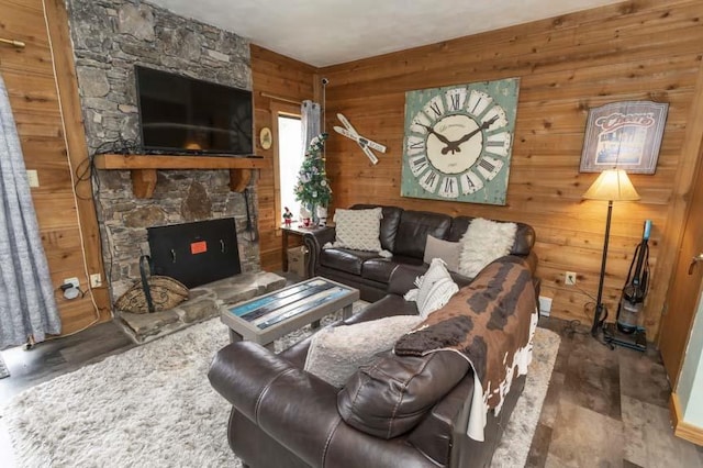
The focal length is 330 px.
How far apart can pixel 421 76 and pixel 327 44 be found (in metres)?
1.11

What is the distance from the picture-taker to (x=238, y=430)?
1.41 m

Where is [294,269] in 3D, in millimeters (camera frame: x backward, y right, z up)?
(-4270, -728, -460)

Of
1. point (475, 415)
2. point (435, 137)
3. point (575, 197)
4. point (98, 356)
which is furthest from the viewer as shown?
point (435, 137)

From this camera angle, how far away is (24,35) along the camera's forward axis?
2.34 metres

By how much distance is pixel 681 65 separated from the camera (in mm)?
2490

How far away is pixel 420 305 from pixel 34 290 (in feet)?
9.17

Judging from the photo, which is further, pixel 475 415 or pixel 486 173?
pixel 486 173

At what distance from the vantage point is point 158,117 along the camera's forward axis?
2.87m

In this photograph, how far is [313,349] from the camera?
4.15 feet

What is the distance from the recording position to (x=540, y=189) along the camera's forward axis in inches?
125

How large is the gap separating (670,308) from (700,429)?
3.54 ft

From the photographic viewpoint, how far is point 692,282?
2.15 meters

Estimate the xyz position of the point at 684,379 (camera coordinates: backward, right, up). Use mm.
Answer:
(-1920, 1930, -843)

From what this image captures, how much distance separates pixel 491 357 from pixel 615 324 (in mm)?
2485

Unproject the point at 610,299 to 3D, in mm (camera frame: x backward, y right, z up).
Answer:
(-2973, 2319, -586)

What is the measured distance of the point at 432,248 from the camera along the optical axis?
126 inches

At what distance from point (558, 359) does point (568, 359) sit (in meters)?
0.08

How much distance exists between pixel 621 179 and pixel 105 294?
436 centimetres

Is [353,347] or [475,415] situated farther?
[353,347]

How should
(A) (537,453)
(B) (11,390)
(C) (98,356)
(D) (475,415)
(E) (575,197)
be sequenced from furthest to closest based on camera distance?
(E) (575,197) → (C) (98,356) → (B) (11,390) → (A) (537,453) → (D) (475,415)

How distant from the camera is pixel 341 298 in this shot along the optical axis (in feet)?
8.00

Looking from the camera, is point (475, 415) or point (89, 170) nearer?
point (475, 415)
